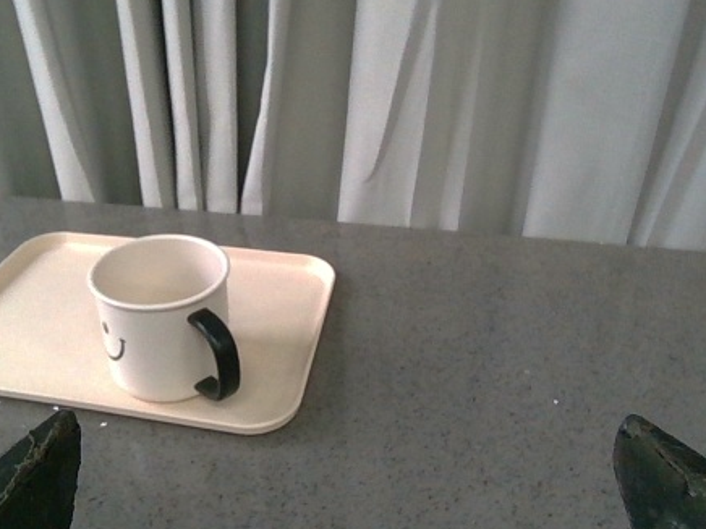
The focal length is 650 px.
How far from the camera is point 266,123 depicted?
62.8 centimetres

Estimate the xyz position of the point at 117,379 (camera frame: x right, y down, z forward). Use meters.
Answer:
(-0.165, 0.080, 0.435)

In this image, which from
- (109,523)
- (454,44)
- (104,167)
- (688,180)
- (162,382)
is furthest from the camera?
(104,167)

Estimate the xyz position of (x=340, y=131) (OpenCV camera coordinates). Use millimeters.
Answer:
(-13, -133, 654)

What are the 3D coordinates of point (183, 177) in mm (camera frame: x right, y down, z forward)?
(-180, -93, 675)

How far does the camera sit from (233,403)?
0.435m

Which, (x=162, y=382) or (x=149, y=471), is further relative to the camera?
(x=162, y=382)

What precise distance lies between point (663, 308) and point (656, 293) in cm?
2.4

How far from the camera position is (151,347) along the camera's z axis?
401 mm

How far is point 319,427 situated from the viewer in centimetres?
42.4

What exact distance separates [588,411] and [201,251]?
0.290 metres

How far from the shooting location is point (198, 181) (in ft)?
2.235

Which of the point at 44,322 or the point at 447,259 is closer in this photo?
the point at 44,322

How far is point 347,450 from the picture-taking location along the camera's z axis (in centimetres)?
40.8

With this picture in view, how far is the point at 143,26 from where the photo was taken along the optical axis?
59.6cm

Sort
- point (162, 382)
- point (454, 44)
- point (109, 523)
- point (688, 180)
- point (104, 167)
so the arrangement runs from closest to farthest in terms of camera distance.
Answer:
point (109, 523) → point (162, 382) → point (454, 44) → point (688, 180) → point (104, 167)

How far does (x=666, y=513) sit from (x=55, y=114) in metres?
0.691

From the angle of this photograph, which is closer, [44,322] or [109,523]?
[109,523]

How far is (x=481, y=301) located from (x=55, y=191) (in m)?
0.502

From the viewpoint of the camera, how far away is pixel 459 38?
22.39 inches

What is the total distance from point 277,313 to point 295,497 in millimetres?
189

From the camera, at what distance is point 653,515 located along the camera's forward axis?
0.093 m

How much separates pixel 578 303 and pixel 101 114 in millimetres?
517
